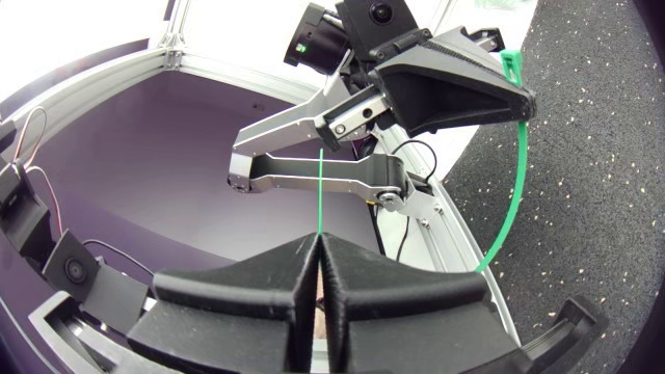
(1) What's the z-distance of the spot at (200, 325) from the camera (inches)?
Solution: Roughly 1.3 in.
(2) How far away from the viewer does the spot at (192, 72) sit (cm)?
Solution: 60.9 cm or so.
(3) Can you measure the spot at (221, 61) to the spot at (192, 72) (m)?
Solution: It comes to 0.107 m.
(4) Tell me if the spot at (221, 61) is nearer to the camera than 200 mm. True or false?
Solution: false
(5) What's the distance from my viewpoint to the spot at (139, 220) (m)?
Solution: Depth: 0.940 m.
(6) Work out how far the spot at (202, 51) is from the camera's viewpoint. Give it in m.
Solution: About 0.585 m.
